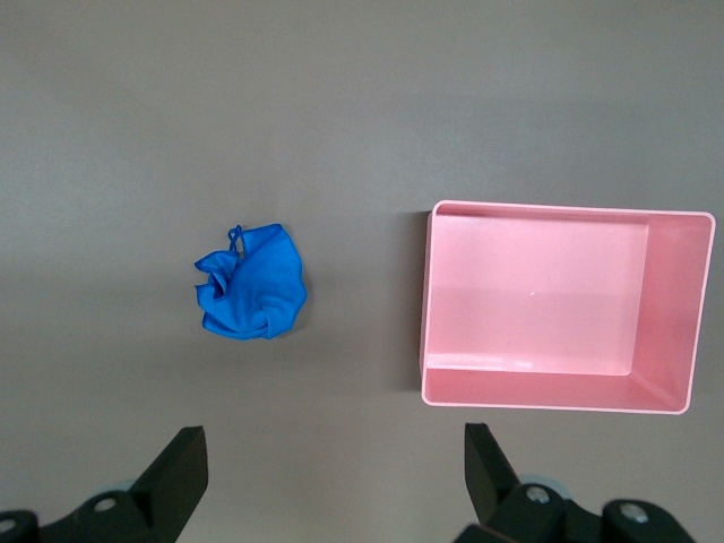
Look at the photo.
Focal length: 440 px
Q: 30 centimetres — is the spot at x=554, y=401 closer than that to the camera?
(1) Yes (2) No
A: 2
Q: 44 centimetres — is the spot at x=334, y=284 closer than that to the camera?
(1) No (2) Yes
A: 1
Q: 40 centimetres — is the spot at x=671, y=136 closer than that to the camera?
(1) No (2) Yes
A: 1
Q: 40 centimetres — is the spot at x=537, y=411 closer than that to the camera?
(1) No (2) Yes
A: 1
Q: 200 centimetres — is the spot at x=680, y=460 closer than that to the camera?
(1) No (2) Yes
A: 2
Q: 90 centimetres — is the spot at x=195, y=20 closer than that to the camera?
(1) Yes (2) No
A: 1
